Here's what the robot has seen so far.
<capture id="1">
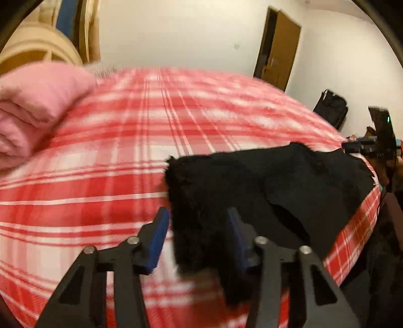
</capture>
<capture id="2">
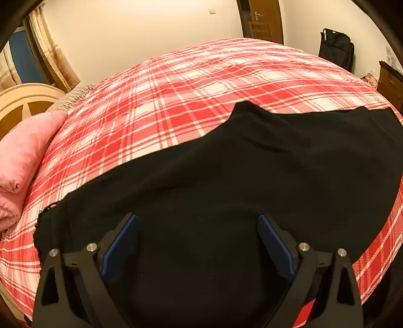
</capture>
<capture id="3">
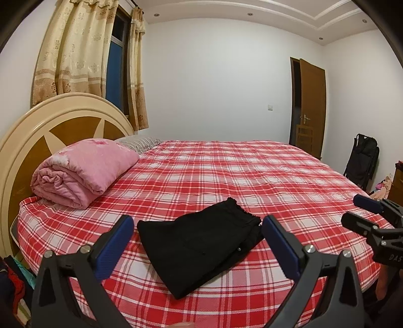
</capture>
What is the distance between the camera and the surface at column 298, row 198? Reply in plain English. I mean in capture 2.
4.5 in, roughly.
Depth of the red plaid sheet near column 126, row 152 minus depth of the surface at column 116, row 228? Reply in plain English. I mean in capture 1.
It's 3.5 in deeper.
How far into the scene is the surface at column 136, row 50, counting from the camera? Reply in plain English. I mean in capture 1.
About 57.0 in.
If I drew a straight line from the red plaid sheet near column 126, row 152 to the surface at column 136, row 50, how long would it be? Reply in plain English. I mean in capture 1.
I get 82.4 in.
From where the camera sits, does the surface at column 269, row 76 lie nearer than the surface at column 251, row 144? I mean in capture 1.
no
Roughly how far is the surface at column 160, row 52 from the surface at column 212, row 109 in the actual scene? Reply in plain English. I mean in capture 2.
Estimated: 79.3 in.
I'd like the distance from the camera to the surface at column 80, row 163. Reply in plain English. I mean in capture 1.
7.4 in from the camera.
